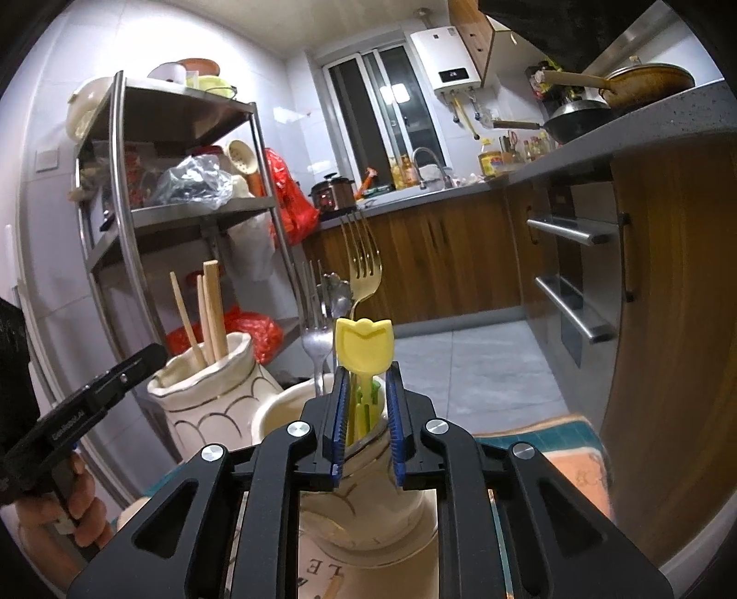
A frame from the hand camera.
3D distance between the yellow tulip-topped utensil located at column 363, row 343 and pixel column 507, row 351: 132.6 cm
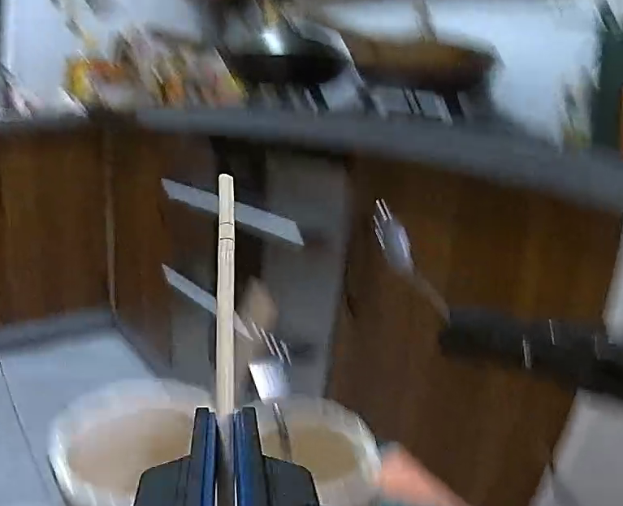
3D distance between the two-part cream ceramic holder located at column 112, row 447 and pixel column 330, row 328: 61.9 cm
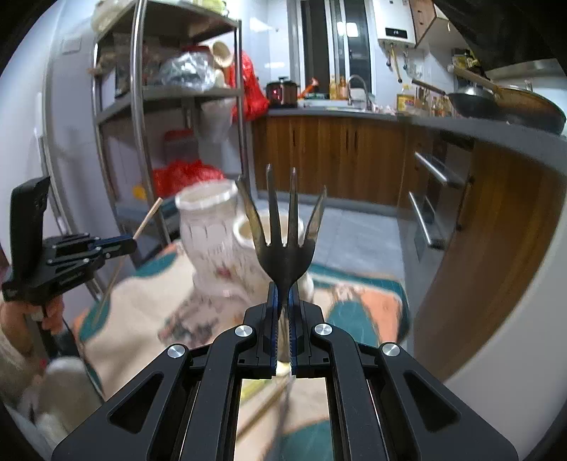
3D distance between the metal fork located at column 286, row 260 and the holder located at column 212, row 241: 15.9 cm
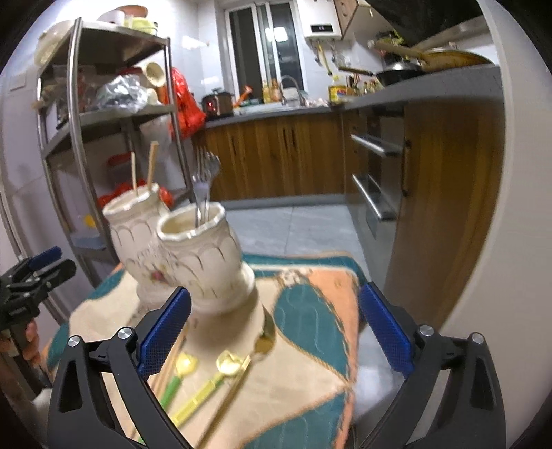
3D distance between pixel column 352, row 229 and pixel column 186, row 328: 128.3 cm
